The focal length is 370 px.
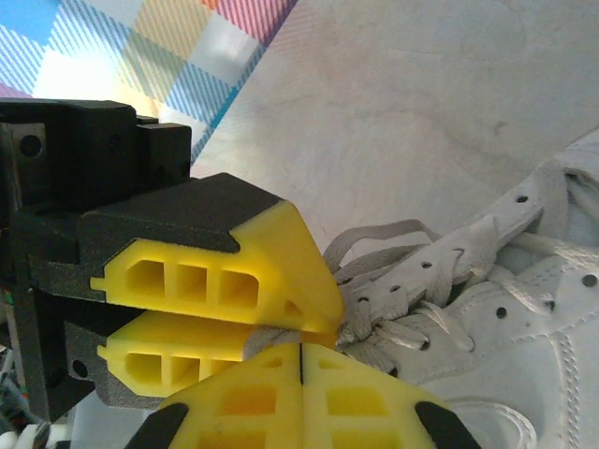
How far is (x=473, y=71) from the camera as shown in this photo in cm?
24.2

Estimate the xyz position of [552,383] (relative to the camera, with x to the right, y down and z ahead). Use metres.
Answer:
(0.080, 0.049, 0.112)

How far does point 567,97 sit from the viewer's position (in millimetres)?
191

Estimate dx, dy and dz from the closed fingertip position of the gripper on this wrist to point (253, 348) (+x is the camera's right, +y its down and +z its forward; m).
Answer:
(-0.013, -0.002, 0.007)

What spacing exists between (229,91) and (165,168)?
55.0 centimetres

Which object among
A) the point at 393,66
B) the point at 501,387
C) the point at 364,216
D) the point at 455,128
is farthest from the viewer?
the point at 393,66

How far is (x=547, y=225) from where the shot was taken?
114 millimetres

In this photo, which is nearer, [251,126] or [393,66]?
[393,66]

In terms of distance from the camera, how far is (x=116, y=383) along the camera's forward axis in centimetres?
10.9

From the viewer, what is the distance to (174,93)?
0.62 m

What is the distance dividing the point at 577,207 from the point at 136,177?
0.14 meters

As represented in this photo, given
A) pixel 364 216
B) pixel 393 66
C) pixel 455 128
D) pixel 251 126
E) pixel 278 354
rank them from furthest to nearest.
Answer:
pixel 251 126, pixel 393 66, pixel 364 216, pixel 455 128, pixel 278 354

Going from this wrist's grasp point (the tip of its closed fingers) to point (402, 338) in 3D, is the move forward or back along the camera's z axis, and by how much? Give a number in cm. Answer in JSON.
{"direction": "forward", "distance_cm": 2.5}

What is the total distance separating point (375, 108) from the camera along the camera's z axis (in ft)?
1.01

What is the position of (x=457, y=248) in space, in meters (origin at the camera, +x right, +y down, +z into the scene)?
(0.056, 0.008, 0.127)

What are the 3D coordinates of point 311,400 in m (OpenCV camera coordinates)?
(0.003, 0.031, 0.065)

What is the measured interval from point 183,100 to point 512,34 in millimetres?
530

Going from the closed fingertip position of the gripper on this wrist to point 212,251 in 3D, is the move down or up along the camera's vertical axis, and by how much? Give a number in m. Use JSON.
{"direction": "up", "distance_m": 0.029}

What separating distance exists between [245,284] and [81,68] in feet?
2.01

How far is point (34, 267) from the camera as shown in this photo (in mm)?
99

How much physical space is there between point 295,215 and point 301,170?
0.26 metres

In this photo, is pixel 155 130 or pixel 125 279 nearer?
pixel 125 279

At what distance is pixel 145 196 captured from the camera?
0.339 ft

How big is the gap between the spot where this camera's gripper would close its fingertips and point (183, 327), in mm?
38

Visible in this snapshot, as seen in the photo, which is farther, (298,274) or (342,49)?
(342,49)

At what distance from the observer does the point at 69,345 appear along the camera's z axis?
112mm

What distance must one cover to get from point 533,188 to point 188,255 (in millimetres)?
112
